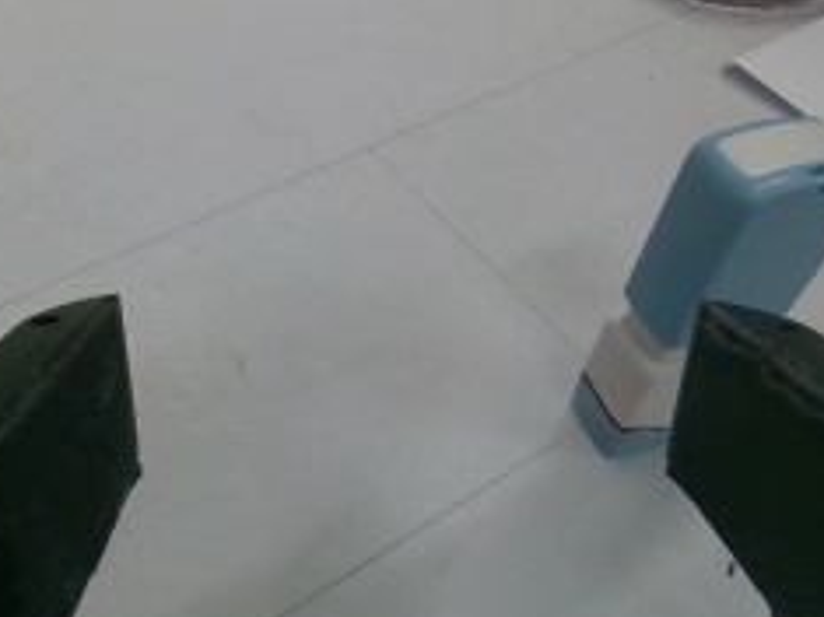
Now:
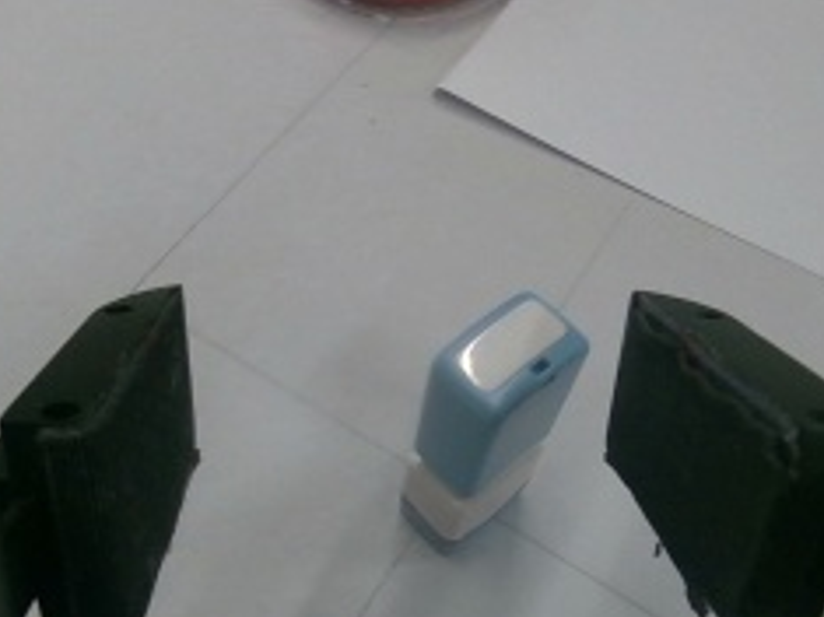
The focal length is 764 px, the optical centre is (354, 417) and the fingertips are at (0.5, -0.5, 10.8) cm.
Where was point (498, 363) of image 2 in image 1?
[769, 157]
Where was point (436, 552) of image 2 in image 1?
[598, 451]
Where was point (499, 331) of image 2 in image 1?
[770, 134]
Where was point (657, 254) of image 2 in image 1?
out of view
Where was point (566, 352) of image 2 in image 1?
out of view
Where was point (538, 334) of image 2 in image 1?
[817, 147]
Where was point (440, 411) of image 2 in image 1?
[678, 210]
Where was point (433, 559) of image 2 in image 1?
[591, 460]
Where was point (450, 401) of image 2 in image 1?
[701, 183]
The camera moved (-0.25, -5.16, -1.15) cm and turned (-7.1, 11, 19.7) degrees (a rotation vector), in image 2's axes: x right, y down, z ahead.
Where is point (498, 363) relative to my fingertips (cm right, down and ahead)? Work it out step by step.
In image 1: (769, 157)
Lens distortion: small
With the camera's turn undone = (769, 157) rotated by (7.1, -11, -19.7) degrees = (493, -31)
Parallax in y = -31 − 363 = -394 px
Pixels from centre = -31 − 417 = -448 px
Depth = (focal length × move down − pixels from centre × move ahead) / parallax = (764 × (-5.16) − (-448) × (-1.15)) / (-394) = (-3942.24 − 515.2) / (-394) = -4457.44 / (-394) = 11.3 cm
Right of the camera = (x − centre x) × depth / focal length = (498 − 354) × 11.3 / 764 = 2.1 cm
Down from the camera = (y − centre y) × depth / focal length = (363 − 417) × 11.3 / 764 = -0.8 cm
From the fingertips = (right, down, depth) − fingertips = (2.1, -0.8, 11.3) − (0.5, -0.5, 10.8) = (1.6, -0.3, 0.5) cm
Would the fingertips close on that exact spot? maybe
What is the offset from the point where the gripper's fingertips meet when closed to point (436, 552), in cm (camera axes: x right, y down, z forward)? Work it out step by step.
In image 1: (598, 451)
Lens distortion: small
With the camera's turn undone = (598, 451) rotated by (7.1, -11, -19.7) degrees = (429, 301)
Parallax in y = 301 − 552 = -251 px
Pixels from centre = 301 − 417 = -116 px
Depth = (focal length × move down − pixels from centre × move ahead) / parallax = (764 × (-5.16) − (-116) × (-1.15)) / (-251) = (-3942.24 − 133.4) / (-251) = -4075.64 / (-251) = 16.2 cm
Right of the camera = (x − centre x) × depth / focal length = (436 − 354) × 16.2 / 764 = 1.7 cm
Down from the camera = (y − centre y) × depth / focal length = (552 − 417) × 16.2 / 764 = 2.9 cm
From the fingertips = (right, down, depth) − fingertips = (1.7, 2.9, 16.2) − (0.5, -0.5, 10.8) = (1.2, 3.4, 5.4) cm
Would the fingertips close on that exact spot? no
